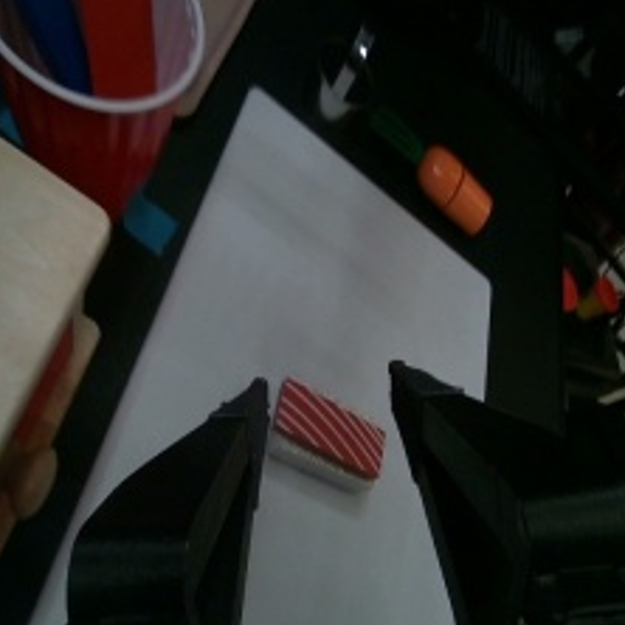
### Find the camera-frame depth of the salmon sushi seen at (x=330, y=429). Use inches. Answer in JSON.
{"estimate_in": 11.0}

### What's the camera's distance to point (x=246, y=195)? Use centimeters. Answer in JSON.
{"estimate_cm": 33.4}

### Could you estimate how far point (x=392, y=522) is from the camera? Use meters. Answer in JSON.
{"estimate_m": 0.316}

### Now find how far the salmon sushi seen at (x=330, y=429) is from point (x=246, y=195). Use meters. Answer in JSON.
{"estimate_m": 0.148}

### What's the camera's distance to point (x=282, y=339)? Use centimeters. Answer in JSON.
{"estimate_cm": 31.5}

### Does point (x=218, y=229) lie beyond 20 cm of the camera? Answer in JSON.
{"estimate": true}

